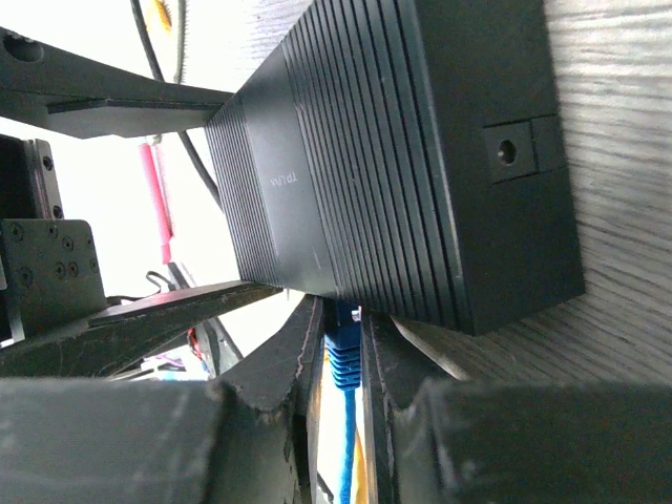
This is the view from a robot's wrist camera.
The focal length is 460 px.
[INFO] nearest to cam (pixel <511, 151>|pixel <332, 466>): pixel <511, 151>
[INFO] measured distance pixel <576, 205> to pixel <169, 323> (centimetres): 12.9
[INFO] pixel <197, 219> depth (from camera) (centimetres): 39.5
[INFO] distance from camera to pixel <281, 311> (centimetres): 25.4
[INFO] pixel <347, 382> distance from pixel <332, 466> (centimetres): 12.9
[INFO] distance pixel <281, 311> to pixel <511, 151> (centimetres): 19.5
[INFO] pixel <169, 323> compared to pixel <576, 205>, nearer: pixel <576, 205>
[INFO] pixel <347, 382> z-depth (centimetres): 13.9
